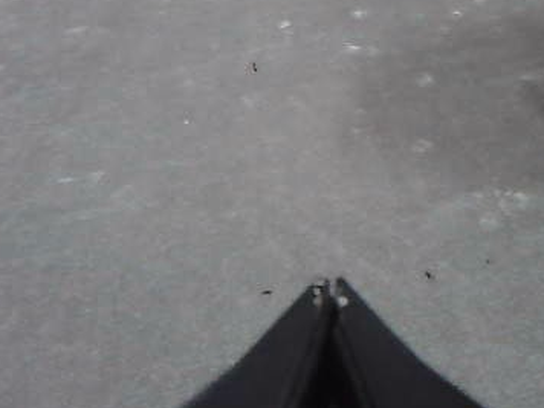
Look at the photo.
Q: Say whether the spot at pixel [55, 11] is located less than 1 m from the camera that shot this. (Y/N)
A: Y
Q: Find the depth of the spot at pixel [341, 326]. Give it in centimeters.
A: 10.9 cm
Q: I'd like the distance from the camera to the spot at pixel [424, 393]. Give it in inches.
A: 3.5 in
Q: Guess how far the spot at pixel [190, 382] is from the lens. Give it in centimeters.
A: 27.9 cm
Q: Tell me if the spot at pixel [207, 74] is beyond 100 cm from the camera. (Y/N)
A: N
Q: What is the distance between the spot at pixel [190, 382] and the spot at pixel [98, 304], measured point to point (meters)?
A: 0.068 m
